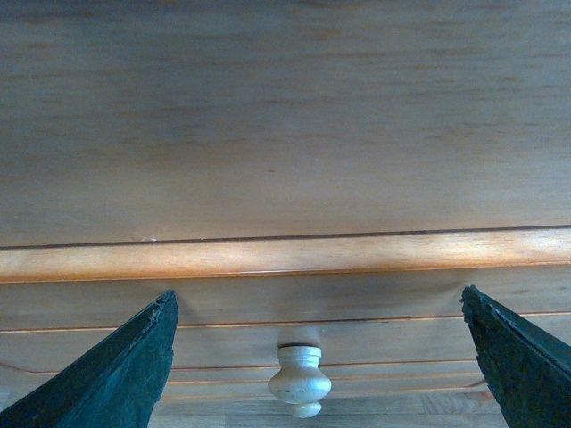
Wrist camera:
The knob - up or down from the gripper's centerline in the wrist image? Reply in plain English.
The answer is down.
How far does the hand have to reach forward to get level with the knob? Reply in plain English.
That'd be 0.8 cm.
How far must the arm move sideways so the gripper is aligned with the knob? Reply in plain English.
0.3 cm to the left to line up with the knob.
